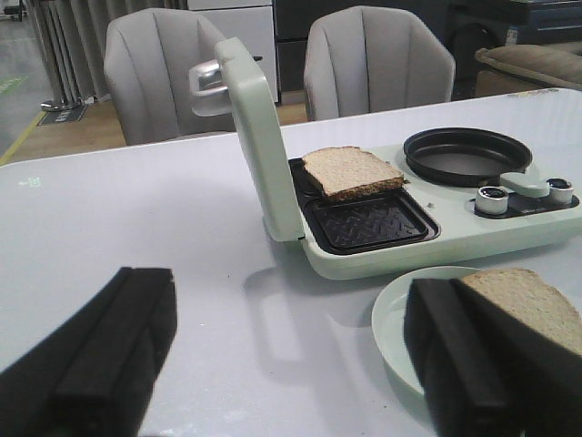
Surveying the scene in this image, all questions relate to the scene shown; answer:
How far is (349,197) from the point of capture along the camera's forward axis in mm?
548

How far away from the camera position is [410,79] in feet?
4.68

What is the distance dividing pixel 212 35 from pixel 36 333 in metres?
1.40

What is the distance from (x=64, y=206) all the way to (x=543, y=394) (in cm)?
74.2

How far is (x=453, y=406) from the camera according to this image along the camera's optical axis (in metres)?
0.08

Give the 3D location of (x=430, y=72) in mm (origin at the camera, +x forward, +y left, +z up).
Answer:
(1388, -429, 389)

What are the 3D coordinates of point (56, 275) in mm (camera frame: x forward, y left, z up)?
(544, 284, -93)

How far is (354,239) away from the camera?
0.48 metres

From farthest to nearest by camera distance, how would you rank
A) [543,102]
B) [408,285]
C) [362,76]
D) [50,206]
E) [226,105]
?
[362,76] → [543,102] → [50,206] → [408,285] → [226,105]

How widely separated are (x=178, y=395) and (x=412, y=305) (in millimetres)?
342

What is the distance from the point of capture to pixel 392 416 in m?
0.36

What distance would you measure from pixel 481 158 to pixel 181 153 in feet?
1.74

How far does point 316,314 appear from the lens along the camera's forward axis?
0.46m

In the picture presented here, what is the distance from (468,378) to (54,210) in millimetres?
724

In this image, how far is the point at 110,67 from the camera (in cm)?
149.1

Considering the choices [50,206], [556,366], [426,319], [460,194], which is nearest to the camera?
[556,366]

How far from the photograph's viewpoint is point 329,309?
0.46m

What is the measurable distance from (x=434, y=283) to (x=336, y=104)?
135.7cm

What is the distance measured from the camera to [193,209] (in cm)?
66.6

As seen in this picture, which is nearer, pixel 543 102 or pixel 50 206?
pixel 50 206

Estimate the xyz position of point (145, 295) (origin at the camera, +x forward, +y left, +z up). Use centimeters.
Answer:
(9.5, 3.1, -2.1)

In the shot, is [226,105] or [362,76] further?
[362,76]

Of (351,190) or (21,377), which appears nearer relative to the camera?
(21,377)
